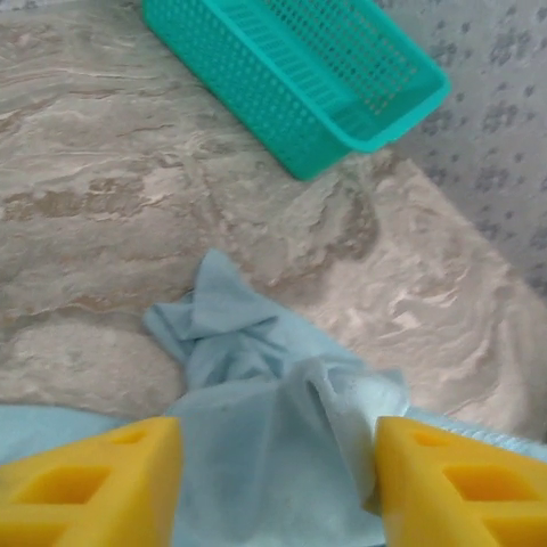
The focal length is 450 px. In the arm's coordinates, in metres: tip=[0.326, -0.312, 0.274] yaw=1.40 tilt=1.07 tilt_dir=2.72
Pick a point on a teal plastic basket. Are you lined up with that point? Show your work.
Teal plastic basket: pixel (277, 115)
Going straight down, the gripper lands at: (118, 520)
Offset right in the picture ~ 0.084 m
Offset up in the picture ~ 0.365 m
Picture right, in the arm's axes = (cos(yaw), sin(yaw)) = (cos(1.40), sin(1.40)) = (0.170, 0.985)
Picture up, in the arm's axes = (-sin(yaw), cos(yaw)) = (-0.985, 0.170)
Move = offset right * picture right + offset up * picture up = 0.084 * (0.170, 0.985) + 0.365 * (-0.985, 0.170) = (-0.345, 0.145) m
Goal = tip + move = (0.326, -0.312) + (-0.345, 0.145) = (-0.019, -0.167) m
Length of the move = sqrt((-0.345)**2 + 0.145**2) = 0.374 m
Lined up (within 0.02 m)? 0.374 >= 0.02, so no
